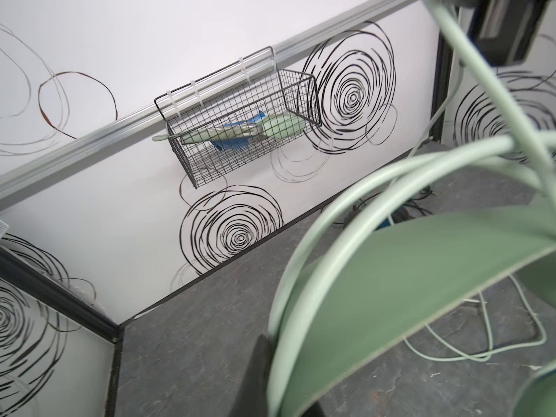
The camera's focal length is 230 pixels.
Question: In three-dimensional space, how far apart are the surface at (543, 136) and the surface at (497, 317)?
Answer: The distance is about 477 millimetres.

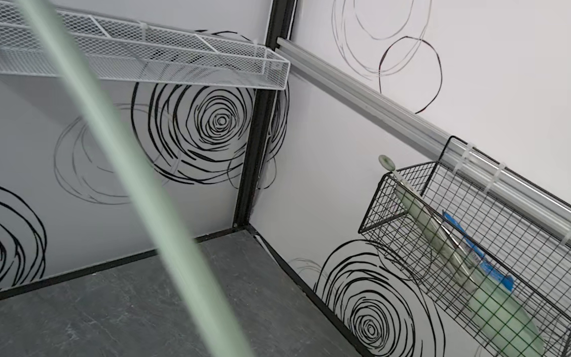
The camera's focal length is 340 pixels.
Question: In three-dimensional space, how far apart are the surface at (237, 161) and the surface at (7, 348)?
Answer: The distance is about 497 millimetres.

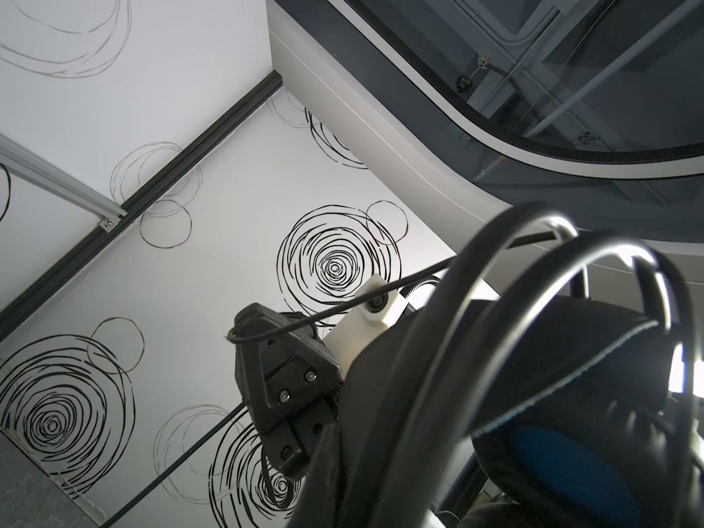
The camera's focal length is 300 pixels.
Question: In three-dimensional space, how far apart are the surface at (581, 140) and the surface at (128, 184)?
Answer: The distance is about 2319 millimetres.

